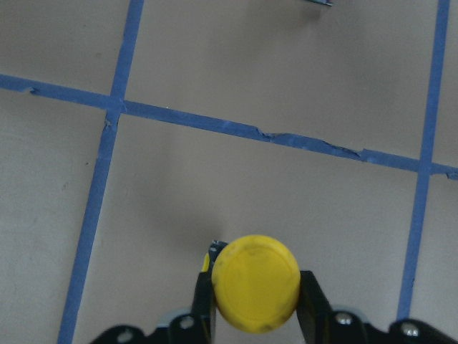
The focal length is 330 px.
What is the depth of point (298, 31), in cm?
25.1
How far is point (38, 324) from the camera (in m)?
0.229
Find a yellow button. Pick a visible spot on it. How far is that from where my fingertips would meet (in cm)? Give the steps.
Where the fingertips would meet: pixel (254, 292), depth ≈ 16.0 cm
Yellow button: pixel (255, 275), depth ≈ 14.2 cm
Forward = object depth - fingertip depth = 14.2 - 16.0 = -1.8 cm
Right of the fingertips ≈ -0.1 cm
Down from the fingertips ≈ -1.3 cm
Distance = sqrt(forward^2 + right^2 + down^2) = sqrt((-1.8)^2 + (-0.1)^2 + (-1.3)^2) = 2.2 cm
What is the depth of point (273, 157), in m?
0.246
